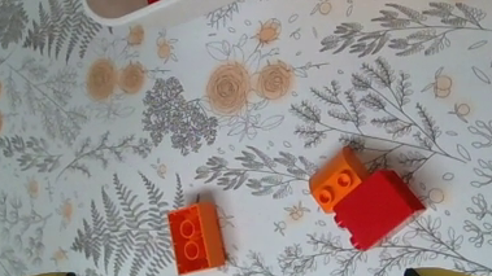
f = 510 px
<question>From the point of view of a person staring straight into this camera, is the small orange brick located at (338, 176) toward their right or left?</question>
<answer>left</answer>
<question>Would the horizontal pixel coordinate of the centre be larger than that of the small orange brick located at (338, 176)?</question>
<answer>no</answer>
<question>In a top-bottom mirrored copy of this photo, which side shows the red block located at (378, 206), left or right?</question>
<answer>right</answer>
